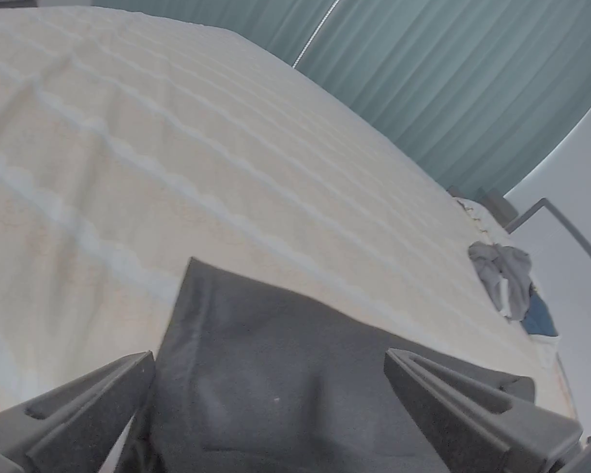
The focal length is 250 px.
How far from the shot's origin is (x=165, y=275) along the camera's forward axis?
12.2 cm

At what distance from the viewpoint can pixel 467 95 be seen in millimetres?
1273

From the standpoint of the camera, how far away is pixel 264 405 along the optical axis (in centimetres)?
10.5

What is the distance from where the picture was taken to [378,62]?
4.124 ft

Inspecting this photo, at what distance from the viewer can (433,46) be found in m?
1.143

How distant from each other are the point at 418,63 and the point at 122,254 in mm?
1715

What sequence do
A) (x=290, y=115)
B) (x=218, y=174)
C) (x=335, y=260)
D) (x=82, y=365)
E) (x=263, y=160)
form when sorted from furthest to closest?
1. (x=290, y=115)
2. (x=263, y=160)
3. (x=335, y=260)
4. (x=218, y=174)
5. (x=82, y=365)

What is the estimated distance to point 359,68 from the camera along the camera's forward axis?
1294mm

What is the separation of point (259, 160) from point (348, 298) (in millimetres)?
165

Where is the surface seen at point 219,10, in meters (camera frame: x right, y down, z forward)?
(-0.424, -1.379, 1.155)

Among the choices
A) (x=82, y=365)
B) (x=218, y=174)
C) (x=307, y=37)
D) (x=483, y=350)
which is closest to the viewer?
(x=82, y=365)

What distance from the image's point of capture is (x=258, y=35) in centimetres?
123.3

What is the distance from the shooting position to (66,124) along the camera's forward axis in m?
0.130

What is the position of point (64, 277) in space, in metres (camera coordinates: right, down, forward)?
(-0.105, 0.020, 0.086)

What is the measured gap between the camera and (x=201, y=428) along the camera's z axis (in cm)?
8.4

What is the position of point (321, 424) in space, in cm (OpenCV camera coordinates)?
(1.6, 9.8, 11.3)

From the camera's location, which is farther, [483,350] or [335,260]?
[483,350]

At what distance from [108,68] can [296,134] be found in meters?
0.276

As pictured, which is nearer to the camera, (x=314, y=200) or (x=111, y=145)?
(x=111, y=145)

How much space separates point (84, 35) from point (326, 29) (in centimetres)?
141.1

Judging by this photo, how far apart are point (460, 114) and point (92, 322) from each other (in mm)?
1893

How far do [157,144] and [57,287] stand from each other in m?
0.139

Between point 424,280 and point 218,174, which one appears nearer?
point 218,174
